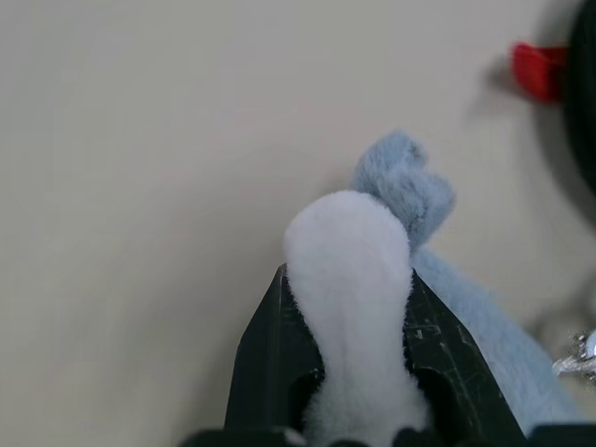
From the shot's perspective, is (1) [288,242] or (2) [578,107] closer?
(1) [288,242]

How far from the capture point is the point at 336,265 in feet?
0.232

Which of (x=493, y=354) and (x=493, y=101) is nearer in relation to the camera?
(x=493, y=354)

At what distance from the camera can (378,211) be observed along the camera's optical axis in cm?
7.7

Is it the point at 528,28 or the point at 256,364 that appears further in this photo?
the point at 528,28

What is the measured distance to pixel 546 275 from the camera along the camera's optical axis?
118 mm

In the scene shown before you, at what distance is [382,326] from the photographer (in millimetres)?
66

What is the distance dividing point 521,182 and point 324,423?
10.9cm

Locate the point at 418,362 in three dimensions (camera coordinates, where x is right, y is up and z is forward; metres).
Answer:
(0.019, -0.022, 0.061)

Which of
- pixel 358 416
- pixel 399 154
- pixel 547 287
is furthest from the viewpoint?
pixel 547 287

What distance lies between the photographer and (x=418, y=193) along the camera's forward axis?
83mm

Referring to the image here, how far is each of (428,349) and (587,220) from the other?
94 millimetres

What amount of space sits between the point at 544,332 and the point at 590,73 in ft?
0.268

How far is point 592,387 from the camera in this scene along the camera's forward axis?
106mm

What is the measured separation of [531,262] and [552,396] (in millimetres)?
43

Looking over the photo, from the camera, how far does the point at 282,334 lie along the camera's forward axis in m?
0.067

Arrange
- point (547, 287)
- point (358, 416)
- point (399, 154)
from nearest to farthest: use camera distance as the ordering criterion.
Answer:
point (358, 416) < point (399, 154) < point (547, 287)

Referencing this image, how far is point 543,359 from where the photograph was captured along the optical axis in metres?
0.095

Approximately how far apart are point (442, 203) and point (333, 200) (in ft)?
0.080

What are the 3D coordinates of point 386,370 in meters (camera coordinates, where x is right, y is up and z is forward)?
(0.014, -0.023, 0.062)

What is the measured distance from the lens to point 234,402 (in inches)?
2.31

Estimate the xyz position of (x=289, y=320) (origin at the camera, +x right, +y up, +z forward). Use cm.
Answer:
(-0.2, -1.7, 7.1)
